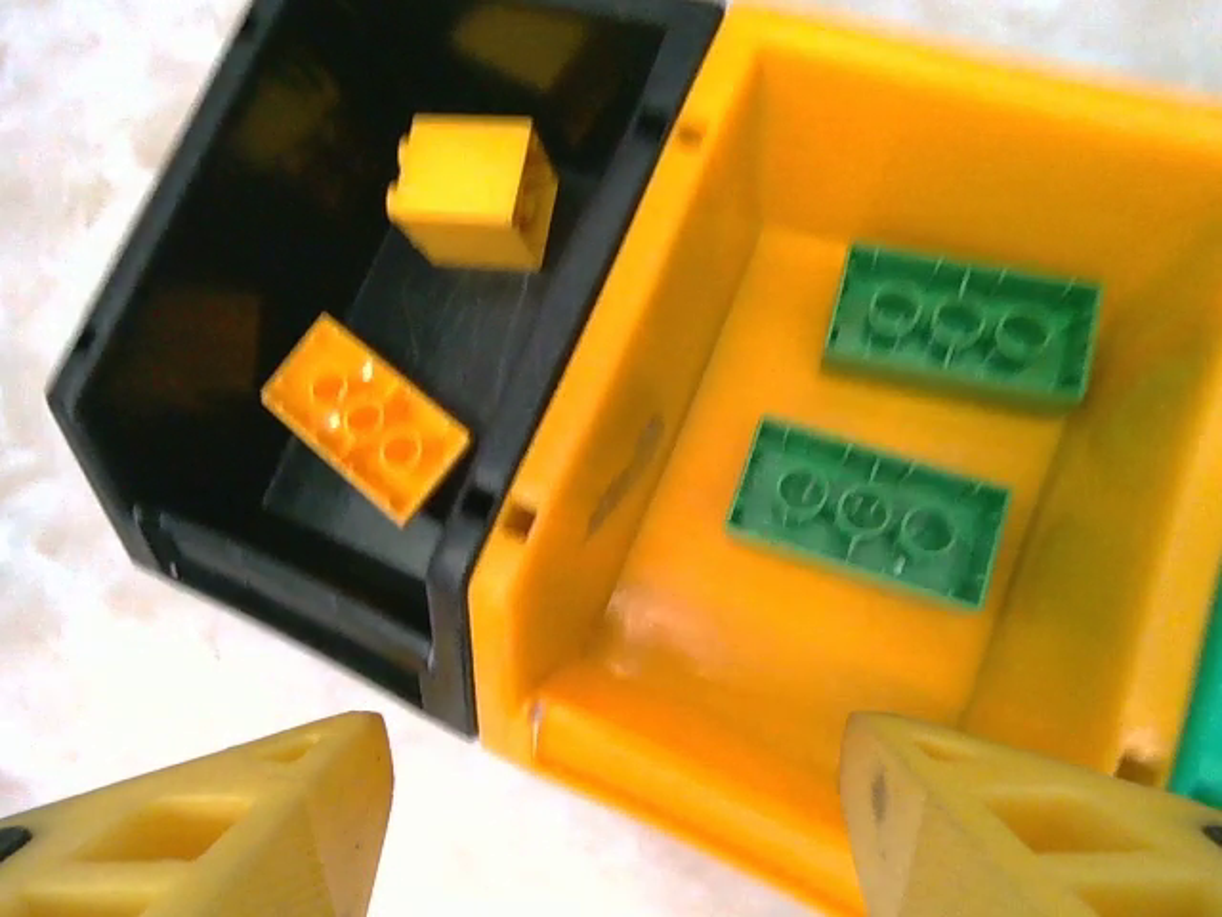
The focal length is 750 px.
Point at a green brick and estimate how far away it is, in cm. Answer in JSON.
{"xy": [902, 524], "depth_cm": 18.5}
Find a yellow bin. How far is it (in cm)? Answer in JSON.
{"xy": [673, 667], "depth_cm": 21.0}
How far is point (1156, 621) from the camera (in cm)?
12.4
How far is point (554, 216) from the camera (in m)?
0.245
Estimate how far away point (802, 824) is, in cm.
15.8
